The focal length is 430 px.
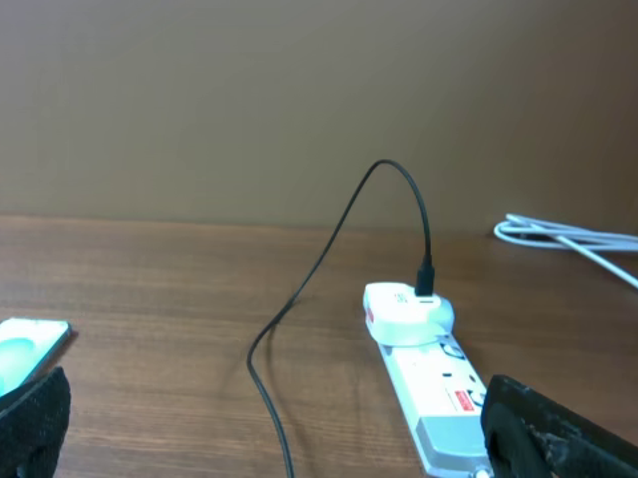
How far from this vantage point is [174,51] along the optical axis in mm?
529

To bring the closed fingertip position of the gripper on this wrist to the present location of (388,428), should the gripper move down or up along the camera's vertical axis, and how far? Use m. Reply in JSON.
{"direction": "down", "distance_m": 0.105}

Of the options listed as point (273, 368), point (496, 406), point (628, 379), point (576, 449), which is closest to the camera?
point (576, 449)

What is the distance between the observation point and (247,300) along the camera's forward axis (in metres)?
0.459

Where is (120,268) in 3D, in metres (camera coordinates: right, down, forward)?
(-0.238, 0.036, 0.495)

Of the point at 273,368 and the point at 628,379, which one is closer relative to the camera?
the point at 273,368

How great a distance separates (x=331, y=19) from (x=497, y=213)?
1.179ft

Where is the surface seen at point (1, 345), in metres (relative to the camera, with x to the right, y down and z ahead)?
(-0.276, 0.094, 0.348)

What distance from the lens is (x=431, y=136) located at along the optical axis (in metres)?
0.598

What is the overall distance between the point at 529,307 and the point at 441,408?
0.232 m

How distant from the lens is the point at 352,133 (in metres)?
0.590

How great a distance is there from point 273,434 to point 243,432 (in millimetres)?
21

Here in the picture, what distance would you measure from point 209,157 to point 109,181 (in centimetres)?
15.4

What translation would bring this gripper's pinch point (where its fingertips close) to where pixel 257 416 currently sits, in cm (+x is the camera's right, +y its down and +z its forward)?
(-3.7, 9.8, 22.5)

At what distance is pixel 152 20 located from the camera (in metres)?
0.512

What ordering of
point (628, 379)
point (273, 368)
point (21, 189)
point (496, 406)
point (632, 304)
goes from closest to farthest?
point (496, 406)
point (273, 368)
point (628, 379)
point (632, 304)
point (21, 189)

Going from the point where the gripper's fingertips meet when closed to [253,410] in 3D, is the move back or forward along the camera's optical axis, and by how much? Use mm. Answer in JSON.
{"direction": "forward", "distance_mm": 230}

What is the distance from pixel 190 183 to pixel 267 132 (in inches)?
5.33

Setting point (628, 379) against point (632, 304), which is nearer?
point (628, 379)

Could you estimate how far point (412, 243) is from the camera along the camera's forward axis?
62.0 cm

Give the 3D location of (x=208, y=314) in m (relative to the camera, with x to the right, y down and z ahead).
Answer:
(-0.113, 0.076, 0.430)

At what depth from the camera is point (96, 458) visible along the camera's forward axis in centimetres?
27.3

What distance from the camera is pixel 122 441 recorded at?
0.940 ft

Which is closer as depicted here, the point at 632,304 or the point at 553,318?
the point at 553,318

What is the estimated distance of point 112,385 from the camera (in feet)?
1.086

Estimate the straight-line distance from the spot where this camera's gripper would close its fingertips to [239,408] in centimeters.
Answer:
25.5

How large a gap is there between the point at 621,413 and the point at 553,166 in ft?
1.207
